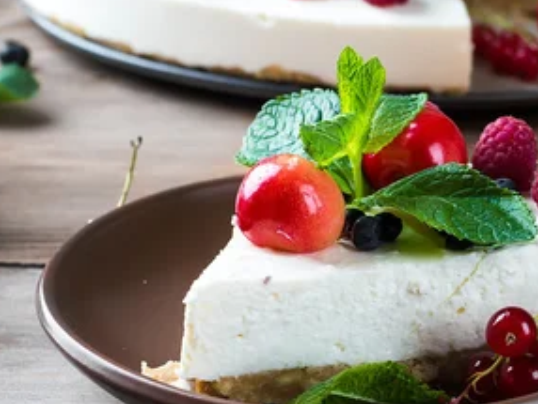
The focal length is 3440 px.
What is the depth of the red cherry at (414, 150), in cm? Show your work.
Edges: (362, 168), (465, 139)
Real size ≈ 2.6 cm
Size in pixels = sqrt((465 - 362)^2 + (168 - 139)^2) = 107 px
Distance = focal length * real size / size in pixels = 3440 * 2.6 / 107 = 83.6 cm
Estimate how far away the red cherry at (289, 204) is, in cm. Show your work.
Edges: (234, 205), (345, 205)
Real size ≈ 2.6 cm
Size in pixels = 345 - 234 = 111 px
Distance = focal length * real size / size in pixels = 3440 * 2.6 / 111 = 80.6 cm
